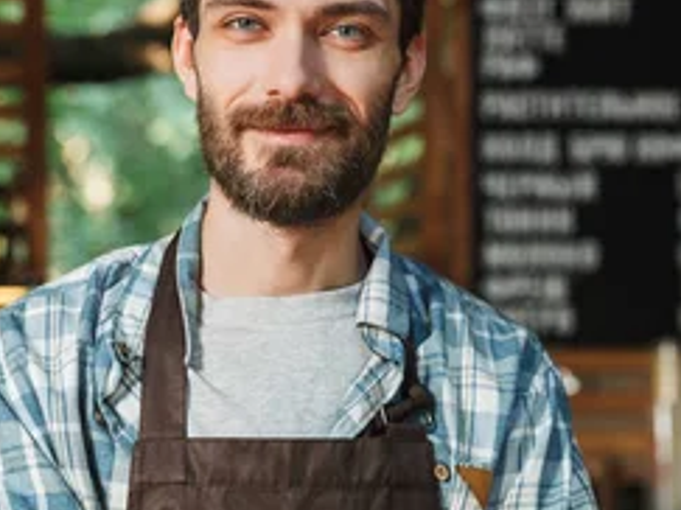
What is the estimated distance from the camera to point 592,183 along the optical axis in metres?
5.82

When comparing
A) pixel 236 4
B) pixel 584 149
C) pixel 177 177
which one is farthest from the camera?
pixel 177 177

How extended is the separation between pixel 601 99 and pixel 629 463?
985 millimetres

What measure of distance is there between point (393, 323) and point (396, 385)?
2.2 inches

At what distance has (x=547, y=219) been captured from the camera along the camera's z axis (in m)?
5.83

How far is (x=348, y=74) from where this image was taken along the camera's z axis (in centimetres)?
200

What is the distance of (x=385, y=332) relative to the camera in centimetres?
208

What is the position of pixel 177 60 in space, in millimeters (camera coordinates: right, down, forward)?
(-149, -179, 2120)

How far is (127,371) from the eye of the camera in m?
2.06

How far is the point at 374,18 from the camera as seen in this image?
79.4 inches

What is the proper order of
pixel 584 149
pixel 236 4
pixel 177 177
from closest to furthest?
pixel 236 4 → pixel 584 149 → pixel 177 177

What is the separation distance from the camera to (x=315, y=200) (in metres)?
2.00

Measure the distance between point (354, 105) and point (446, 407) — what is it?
309mm

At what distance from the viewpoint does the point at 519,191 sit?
19.1 feet

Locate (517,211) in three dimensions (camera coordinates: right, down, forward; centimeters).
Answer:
(44, -11, 582)

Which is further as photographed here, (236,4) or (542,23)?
(542,23)

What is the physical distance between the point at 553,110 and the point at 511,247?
0.36 m

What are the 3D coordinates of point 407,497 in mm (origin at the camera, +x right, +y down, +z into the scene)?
(60, 217, 2059)

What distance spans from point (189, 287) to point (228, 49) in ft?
0.75

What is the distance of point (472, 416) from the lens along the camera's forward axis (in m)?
2.12

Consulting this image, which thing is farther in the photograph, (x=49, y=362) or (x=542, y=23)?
(x=542, y=23)

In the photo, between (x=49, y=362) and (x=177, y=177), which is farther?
(x=177, y=177)

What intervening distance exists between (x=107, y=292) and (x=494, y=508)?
409 mm
